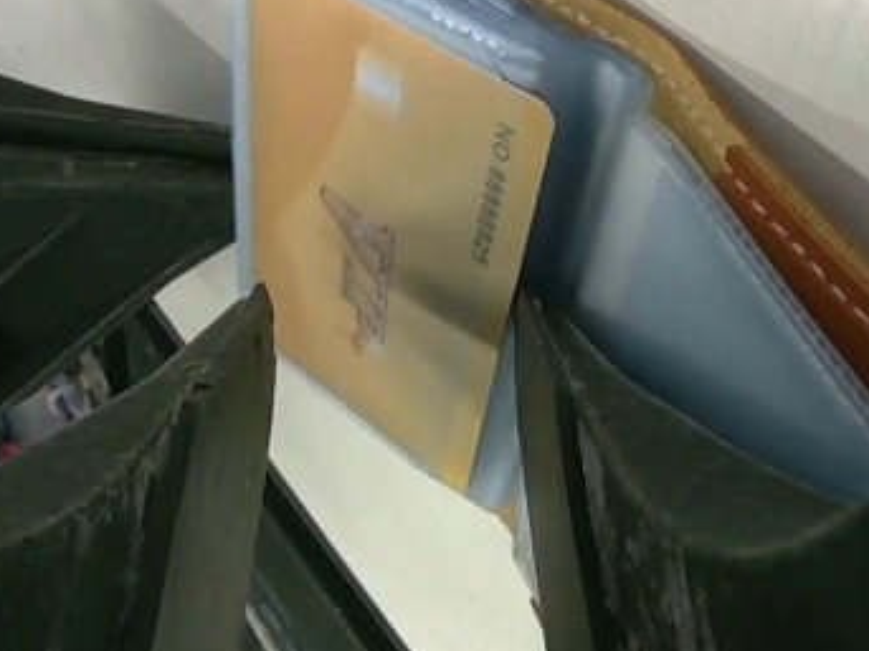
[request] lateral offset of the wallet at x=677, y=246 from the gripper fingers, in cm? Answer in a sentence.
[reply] The left/right displacement of the wallet at x=677, y=246 relative to the tool tip is 3.4 cm right.
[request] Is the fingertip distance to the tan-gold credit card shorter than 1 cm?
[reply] no
